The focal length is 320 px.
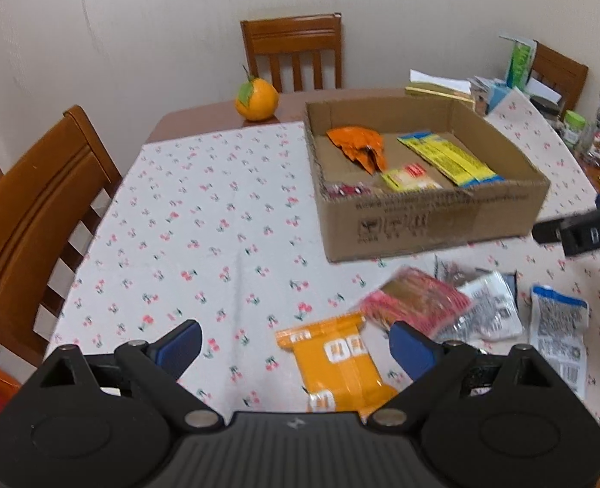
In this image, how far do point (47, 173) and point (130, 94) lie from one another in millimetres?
1038

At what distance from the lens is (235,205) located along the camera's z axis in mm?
382

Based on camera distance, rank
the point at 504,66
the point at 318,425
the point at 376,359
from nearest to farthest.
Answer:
the point at 318,425
the point at 376,359
the point at 504,66

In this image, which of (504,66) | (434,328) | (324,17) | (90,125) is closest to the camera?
(434,328)

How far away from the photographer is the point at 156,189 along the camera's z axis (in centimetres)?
42.6

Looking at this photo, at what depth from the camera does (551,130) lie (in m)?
0.431

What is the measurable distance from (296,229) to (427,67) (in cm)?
130.0

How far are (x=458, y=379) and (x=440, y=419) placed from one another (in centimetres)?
1.9

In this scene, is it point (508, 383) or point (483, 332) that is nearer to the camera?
point (508, 383)

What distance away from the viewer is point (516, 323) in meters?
0.223

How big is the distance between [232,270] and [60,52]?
1.475 metres

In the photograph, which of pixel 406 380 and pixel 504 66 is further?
pixel 504 66

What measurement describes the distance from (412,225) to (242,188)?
0.223m

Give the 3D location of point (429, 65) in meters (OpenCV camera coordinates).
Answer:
(0.587, -0.804, 1.200)

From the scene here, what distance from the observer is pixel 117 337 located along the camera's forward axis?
26.0 centimetres

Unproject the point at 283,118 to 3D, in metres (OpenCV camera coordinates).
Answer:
(-0.031, -0.234, 0.564)

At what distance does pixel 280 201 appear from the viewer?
382 millimetres

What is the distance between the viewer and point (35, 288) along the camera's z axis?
12.38 inches

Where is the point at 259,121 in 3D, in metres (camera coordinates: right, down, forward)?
(-0.074, -0.226, 0.558)

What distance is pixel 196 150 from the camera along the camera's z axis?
49.6cm

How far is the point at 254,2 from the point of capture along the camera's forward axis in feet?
3.205

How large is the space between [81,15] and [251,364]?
150.7cm

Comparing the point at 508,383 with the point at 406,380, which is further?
the point at 406,380
